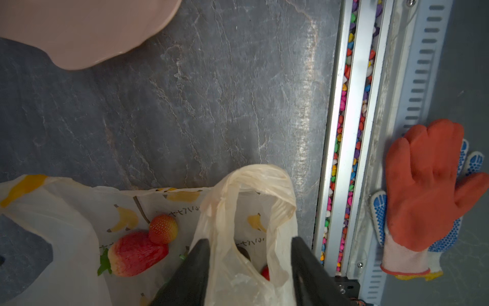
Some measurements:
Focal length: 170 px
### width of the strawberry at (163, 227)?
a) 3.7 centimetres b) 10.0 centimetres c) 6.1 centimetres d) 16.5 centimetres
a

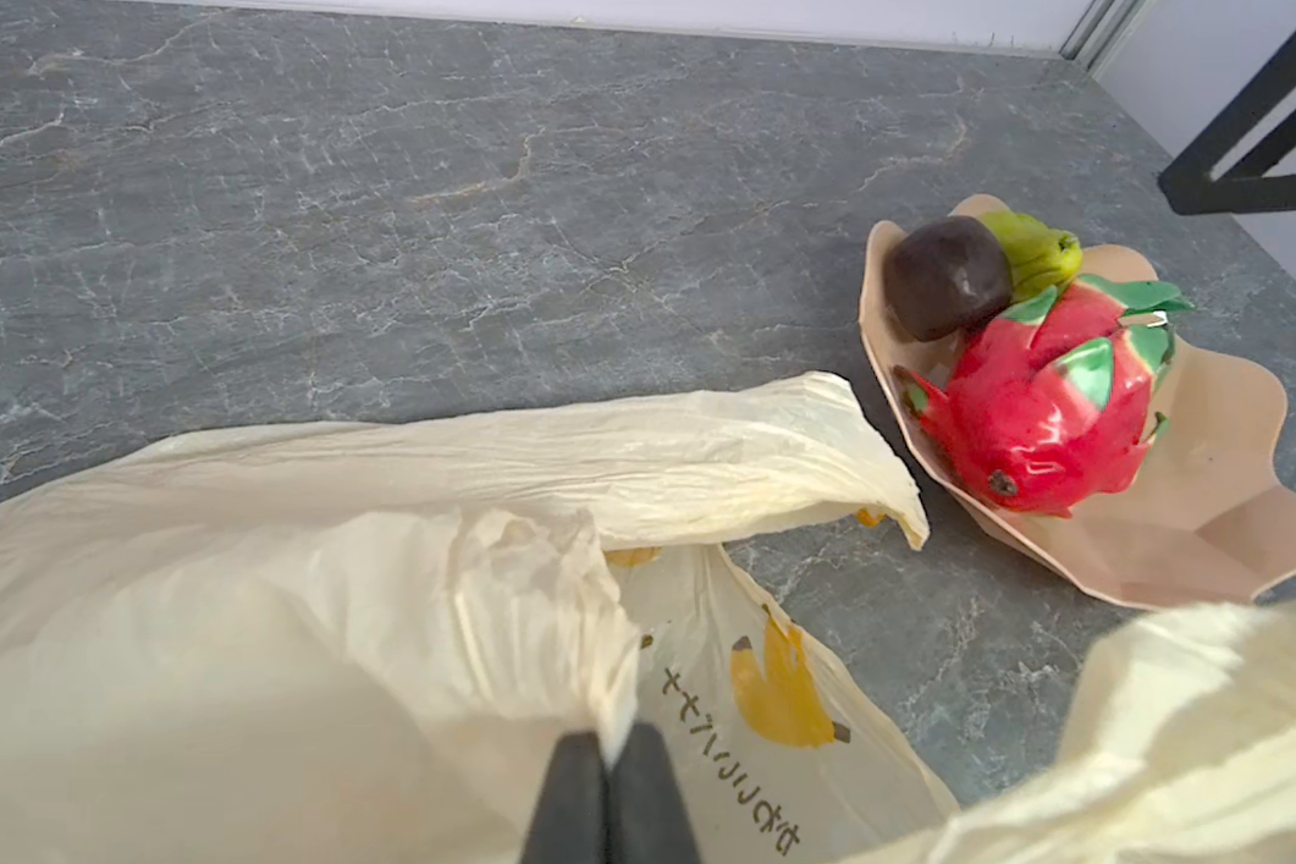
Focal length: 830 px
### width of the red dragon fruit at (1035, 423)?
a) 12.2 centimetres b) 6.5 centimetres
a

